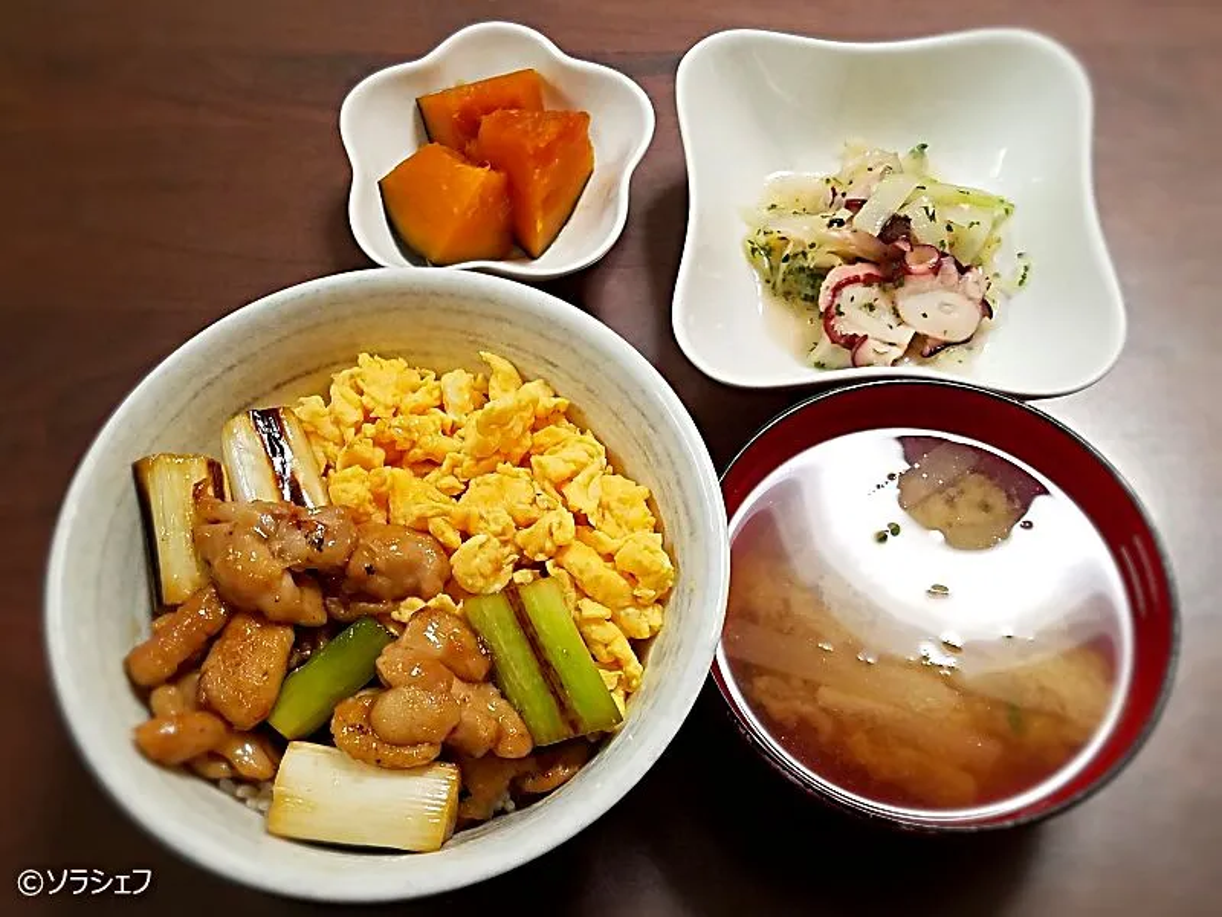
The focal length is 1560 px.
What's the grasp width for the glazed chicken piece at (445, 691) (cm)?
3.8 centimeters
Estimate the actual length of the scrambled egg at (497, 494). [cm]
9.9 centimeters
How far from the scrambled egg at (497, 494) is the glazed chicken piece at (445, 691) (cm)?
5.6 centimeters
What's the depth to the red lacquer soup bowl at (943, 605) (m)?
0.430 meters
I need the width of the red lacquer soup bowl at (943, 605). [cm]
12.2 centimeters
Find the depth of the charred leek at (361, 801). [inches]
13.6 inches
